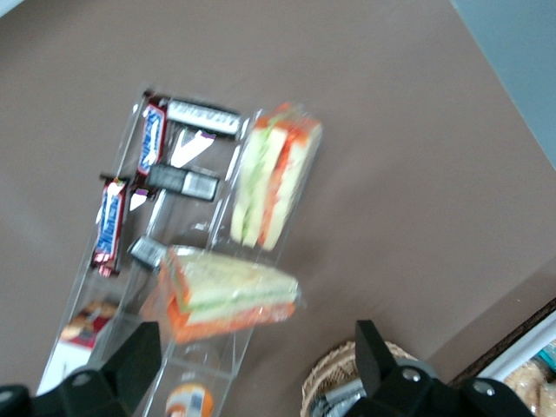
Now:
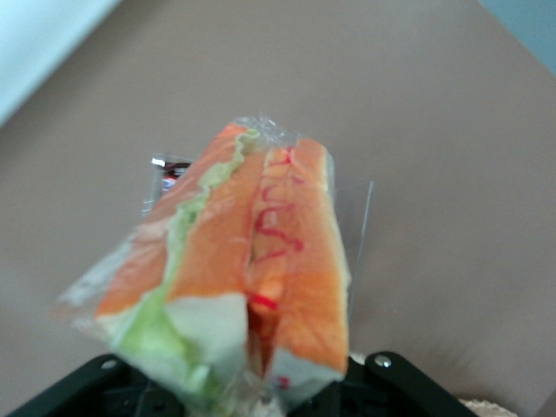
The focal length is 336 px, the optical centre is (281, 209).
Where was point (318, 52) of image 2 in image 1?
[305, 17]
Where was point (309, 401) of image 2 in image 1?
on the gripper
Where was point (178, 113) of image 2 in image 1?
[168, 48]
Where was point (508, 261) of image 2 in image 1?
[433, 233]
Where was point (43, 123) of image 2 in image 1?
[34, 31]
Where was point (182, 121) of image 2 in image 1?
[170, 57]
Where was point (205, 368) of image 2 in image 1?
moved
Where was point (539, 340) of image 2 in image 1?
[443, 303]
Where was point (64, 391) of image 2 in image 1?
on the gripper
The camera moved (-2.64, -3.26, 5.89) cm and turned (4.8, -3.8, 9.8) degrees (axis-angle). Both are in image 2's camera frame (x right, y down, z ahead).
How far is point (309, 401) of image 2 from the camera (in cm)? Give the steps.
In image 1: it moves with the camera, so can't triangulate
Depth by eye ≈ 7.8 cm
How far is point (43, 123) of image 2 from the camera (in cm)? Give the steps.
In image 1: (34, 31)
Lens distortion: small
Without the rotation = (34, 31) rotated by (-4.8, 3.8, -9.8) degrees = (52, 111)
Parallax in y = 111 − 123 = -12 px
Pixels from centre = 111 − 209 = -98 px
Depth = (focal length × move down − pixels from centre × move ahead) ÷ parallax = (336 × (-3.26) − (-98) × 5.89) ÷ (-12) = (-1095.36 − (-577.22)) ÷ (-12) = -518.14 ÷ (-12) = 43.2 cm
